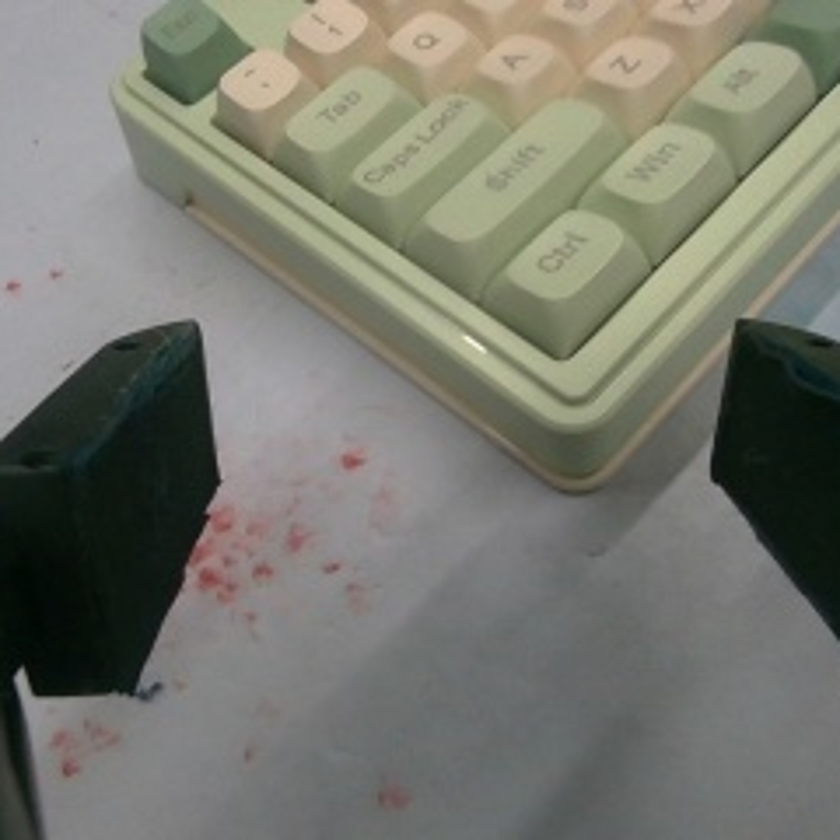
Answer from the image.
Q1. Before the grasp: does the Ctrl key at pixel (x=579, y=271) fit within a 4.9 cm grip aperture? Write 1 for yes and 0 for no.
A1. 1

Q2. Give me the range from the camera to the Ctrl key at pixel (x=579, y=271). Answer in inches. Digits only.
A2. 4.6

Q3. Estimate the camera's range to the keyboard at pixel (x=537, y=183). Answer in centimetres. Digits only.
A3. 12.6

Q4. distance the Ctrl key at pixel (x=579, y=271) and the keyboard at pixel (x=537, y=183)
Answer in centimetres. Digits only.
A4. 2.0

